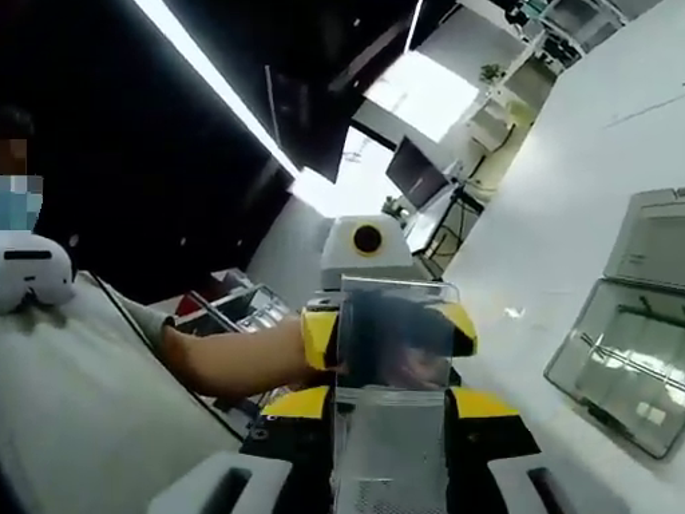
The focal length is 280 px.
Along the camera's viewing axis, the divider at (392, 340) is 10 centimetres out.
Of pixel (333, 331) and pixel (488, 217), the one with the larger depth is pixel (488, 217).
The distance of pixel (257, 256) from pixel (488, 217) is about 454 centimetres.
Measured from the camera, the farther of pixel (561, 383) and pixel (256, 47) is pixel (256, 47).
